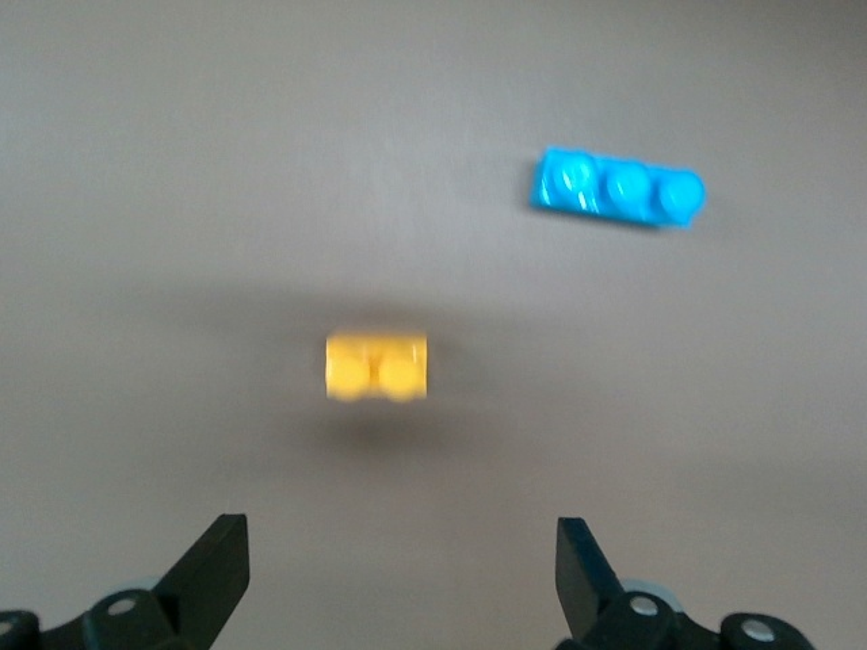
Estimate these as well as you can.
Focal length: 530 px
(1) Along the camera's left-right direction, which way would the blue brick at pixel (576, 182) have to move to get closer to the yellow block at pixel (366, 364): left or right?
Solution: left
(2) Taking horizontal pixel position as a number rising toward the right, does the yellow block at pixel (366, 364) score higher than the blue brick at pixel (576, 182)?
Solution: no
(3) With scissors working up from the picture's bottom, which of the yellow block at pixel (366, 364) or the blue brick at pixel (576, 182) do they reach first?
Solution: the yellow block
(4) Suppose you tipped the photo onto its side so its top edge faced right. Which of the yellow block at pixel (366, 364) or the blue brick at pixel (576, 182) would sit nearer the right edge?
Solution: the blue brick
